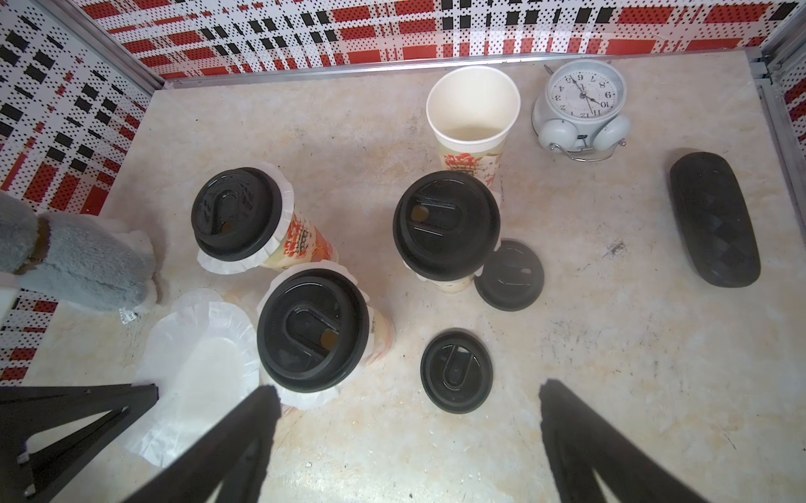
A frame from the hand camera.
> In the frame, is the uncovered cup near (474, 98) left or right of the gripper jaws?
right
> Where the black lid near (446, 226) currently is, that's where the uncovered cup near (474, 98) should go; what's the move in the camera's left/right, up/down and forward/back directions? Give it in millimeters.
left: 43 mm, down: 137 mm, back: 85 mm
